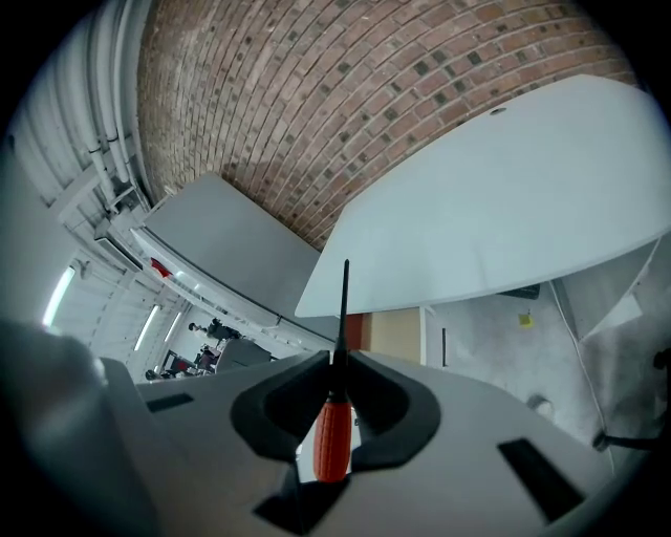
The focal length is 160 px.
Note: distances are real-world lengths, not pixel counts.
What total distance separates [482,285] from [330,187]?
2.479 ft

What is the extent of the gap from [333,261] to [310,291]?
0.12 metres

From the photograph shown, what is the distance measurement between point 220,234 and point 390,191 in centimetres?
78.8

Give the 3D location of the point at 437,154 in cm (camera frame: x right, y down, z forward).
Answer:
(30.1, -35.8, 36.6)

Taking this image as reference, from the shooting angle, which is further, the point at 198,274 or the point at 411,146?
the point at 198,274

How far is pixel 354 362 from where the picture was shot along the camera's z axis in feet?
0.31

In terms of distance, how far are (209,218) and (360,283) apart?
2.719ft

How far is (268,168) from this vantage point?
70.7 cm

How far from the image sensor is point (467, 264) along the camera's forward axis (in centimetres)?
17.0

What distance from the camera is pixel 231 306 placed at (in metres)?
0.73

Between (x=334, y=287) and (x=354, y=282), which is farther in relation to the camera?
(x=334, y=287)

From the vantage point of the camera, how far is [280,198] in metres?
0.86

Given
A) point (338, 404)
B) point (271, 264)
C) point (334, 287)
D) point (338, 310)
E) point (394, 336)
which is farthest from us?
point (271, 264)

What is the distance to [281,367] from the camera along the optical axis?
0.08 meters

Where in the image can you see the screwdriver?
[333,431]

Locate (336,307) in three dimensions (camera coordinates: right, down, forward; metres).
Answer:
(-0.004, 0.075, 0.339)

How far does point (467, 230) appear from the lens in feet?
0.63

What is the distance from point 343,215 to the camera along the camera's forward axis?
0.70 meters
